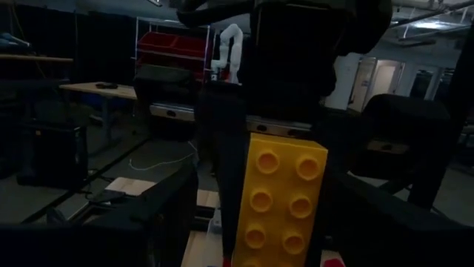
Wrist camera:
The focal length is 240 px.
Operator: Is the separation between the brick and the tool tip below 1.5 inches? Reply YES or NO.
Robot: YES.
